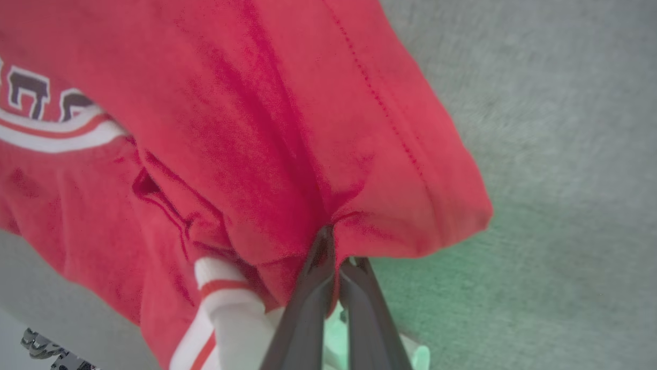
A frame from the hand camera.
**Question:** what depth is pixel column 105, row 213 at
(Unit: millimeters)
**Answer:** 125 millimeters

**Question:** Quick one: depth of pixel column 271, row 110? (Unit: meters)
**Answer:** 0.102 meters

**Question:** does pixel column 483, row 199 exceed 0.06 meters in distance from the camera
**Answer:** yes

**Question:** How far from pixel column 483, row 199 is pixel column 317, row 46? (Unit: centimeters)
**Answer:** 8.0 centimeters

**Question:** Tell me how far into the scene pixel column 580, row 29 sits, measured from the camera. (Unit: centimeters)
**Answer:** 8.5 centimeters

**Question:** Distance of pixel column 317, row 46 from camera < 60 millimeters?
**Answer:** no

